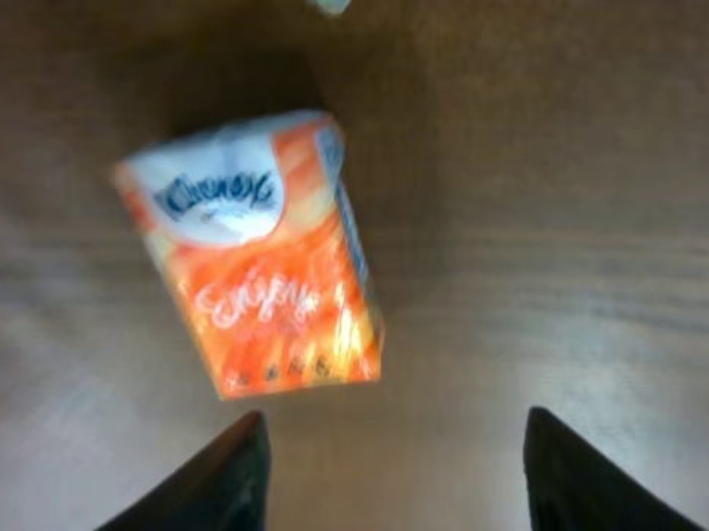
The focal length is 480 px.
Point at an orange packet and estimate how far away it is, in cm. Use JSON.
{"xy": [232, 192], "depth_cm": 11.2}
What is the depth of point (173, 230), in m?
0.12
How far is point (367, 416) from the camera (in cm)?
18.2
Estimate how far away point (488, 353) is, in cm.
16.9
